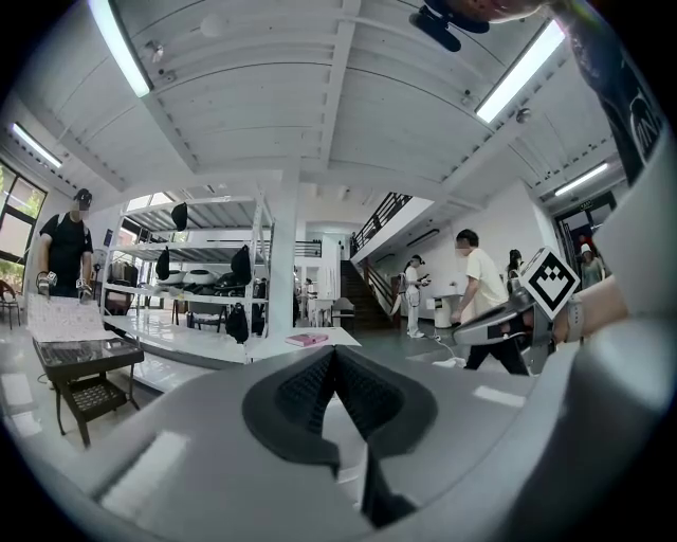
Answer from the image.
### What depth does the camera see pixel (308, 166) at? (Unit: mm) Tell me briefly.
Looking through the camera, pixel (308, 166) is about 1943 mm away.

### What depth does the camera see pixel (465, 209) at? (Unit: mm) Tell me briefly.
Looking through the camera, pixel (465, 209) is about 2955 mm away.

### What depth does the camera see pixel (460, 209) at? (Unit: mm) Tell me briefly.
Looking through the camera, pixel (460, 209) is about 2980 mm away.

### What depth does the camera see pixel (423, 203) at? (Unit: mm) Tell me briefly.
Looking through the camera, pixel (423, 203) is about 2794 mm away.

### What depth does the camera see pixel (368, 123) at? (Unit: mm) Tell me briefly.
Looking through the camera, pixel (368, 123) is about 1437 mm away.

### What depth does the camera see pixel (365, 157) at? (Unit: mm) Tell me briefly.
Looking through the camera, pixel (365, 157) is about 1959 mm away.

